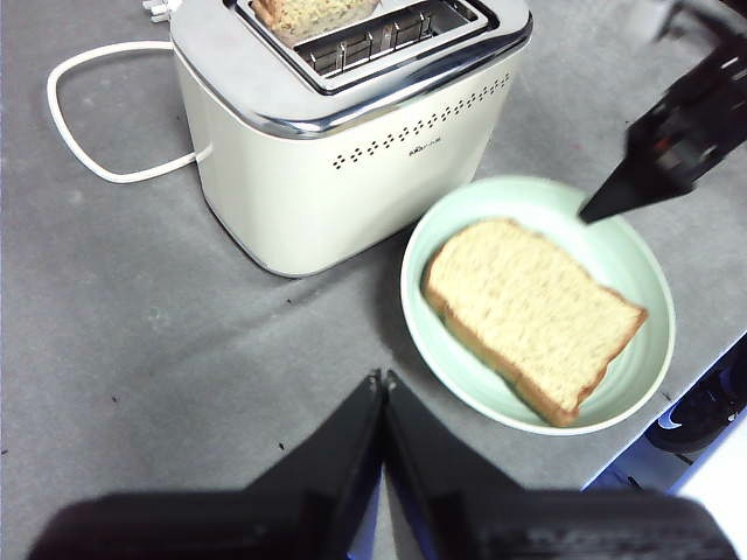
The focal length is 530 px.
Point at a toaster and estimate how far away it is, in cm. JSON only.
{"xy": [330, 137], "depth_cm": 31.2}
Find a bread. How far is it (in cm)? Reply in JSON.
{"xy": [507, 291], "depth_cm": 41.2}
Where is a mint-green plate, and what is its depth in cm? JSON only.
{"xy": [608, 247], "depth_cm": 44.1}
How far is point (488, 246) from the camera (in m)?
0.430
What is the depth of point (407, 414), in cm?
10.4
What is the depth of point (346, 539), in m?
0.082
